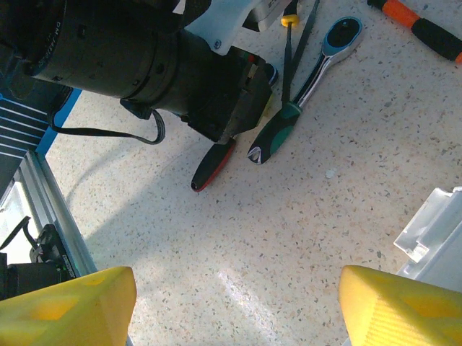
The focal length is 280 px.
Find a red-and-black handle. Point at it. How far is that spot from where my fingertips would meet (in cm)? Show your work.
Where the fingertips would meet: at (236, 280), depth: about 9.3 cm
Red-and-black handle: at (211, 166), depth: about 29.1 cm
Ahead = object depth - fingertip depth = 29.1 - 9.3 = 19.8 cm
Right of the fingertips: about -2.3 cm
Down from the fingertips: about -4.5 cm
Straight-line distance = sqrt(ahead^2 + right^2 + down^2) = sqrt(19.8^2 + (-2.3)^2 + (-4.5)^2) = 20.4 cm
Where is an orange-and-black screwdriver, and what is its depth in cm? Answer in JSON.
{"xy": [421, 26], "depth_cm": 21.4}
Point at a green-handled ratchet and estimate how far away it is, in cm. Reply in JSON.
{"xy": [312, 83], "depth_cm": 25.7}
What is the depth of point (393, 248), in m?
0.20
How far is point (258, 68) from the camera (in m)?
0.20
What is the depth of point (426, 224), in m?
0.19
